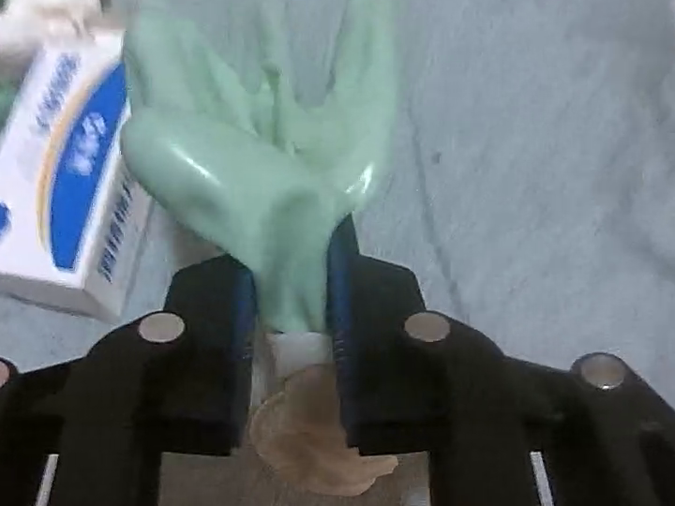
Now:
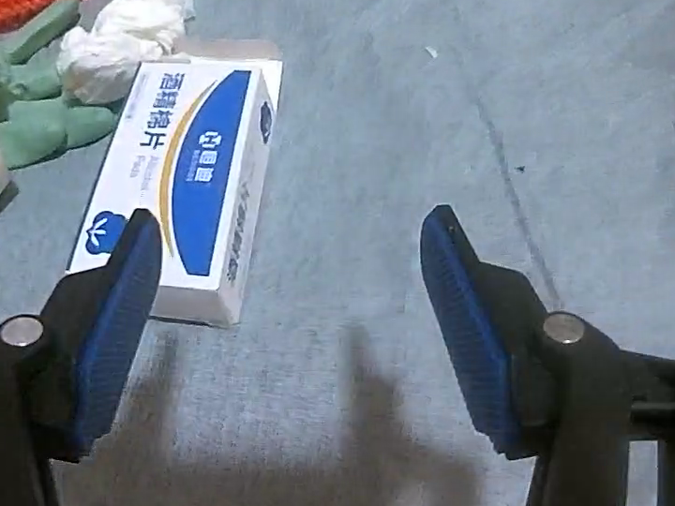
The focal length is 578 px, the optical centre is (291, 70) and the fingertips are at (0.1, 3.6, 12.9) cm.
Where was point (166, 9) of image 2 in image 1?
out of view
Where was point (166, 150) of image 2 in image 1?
[51, 138]
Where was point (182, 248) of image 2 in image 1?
[54, 242]
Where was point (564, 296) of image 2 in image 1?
[472, 306]
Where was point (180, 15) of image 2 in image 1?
out of view
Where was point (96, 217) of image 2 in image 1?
out of view
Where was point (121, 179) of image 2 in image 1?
[10, 167]
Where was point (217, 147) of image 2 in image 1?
[100, 134]
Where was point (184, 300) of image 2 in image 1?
[59, 294]
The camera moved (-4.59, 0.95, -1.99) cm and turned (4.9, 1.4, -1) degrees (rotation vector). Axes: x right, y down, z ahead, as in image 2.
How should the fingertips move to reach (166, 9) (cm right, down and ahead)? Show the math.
Same point in image 1: out of view, so can't triangulate
Depth ≈ 28.4 cm
Right of the camera ≈ -6.3 cm
Down from the camera ≈ -3.0 cm
From the fingertips = (right, down, depth) − fingertips = (-6.3, -3.0, 28.4) − (0.1, 3.6, 12.9) = (-6.4, -6.6, 15.5) cm
Would closing now pinch that exact spot? no
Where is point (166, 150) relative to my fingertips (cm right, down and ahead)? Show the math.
Same point in image 1: (51, 138)
Lens distortion: too large to triangulate
Depth ≈ 21.4 cm
Right of the camera = (x − centre x) × depth / focal length = (166 − 291) × 21.4 / 578 = -4.6 cm
Down from the camera = (y − centre y) × depth / focal length = (150 − 70) × 21.4 / 578 = 3.0 cm
From the fingertips = (right, down, depth) − fingertips = (-4.6, 3.0, 21.4) − (0.1, 3.6, 12.9) = (-4.7, -0.6, 8.5) cm
Would closing now pinch that exact spot? no
